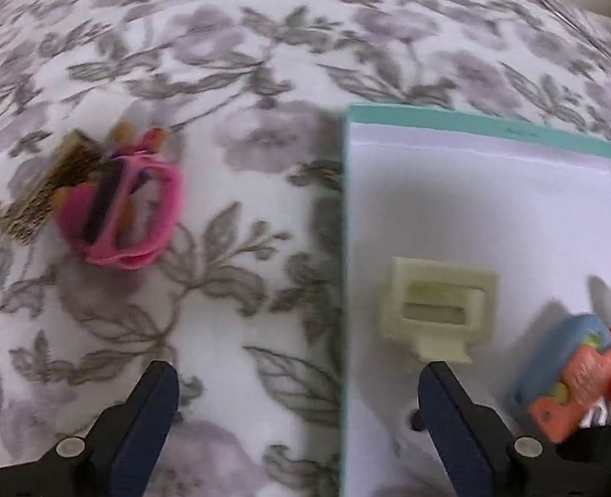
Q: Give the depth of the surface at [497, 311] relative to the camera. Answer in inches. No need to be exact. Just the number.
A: 8
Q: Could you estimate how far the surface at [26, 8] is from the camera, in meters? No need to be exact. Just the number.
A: 0.33
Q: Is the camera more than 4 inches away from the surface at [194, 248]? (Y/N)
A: Y
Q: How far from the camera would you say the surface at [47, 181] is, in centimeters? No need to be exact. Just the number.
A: 19
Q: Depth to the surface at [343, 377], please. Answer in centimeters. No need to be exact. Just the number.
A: 16
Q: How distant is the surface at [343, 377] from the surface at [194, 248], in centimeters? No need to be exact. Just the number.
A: 10
